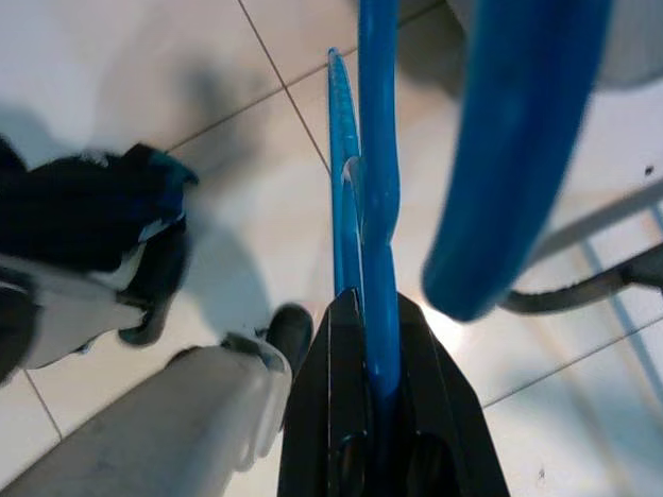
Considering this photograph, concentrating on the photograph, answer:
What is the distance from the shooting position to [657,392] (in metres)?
0.629

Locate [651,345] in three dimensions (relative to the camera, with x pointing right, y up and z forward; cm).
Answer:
(47.7, -14.5, 62.7)

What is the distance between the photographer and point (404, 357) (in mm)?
73

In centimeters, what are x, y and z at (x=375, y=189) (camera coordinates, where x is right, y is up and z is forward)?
(0.8, 1.0, 7.3)

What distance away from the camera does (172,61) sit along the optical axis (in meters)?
0.637

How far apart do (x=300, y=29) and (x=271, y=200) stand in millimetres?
262

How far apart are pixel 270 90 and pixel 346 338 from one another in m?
0.623

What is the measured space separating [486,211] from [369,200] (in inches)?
0.95

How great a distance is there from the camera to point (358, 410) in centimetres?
6.5

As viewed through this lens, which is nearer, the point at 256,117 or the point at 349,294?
the point at 349,294

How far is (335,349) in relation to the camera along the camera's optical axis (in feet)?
0.248

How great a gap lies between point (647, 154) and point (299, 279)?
0.545m

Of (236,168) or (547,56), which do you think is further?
(236,168)

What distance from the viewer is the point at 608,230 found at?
2.022 ft

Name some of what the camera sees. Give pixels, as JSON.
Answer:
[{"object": "pale tiled floor", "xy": [121, 60]}, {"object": "blue hanger", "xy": [367, 186]}]

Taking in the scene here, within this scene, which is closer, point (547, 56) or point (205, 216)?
point (547, 56)

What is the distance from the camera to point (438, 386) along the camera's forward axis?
0.069m

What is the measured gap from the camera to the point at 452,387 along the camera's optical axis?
7.0 cm
